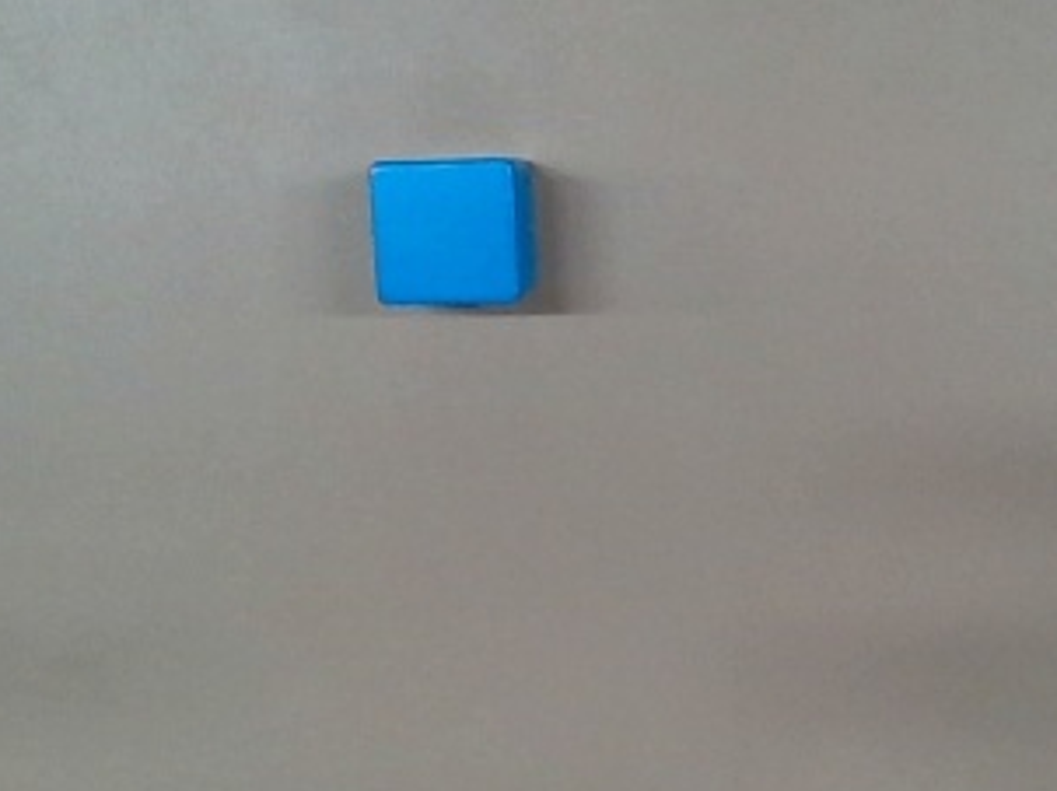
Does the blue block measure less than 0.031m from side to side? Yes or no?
no

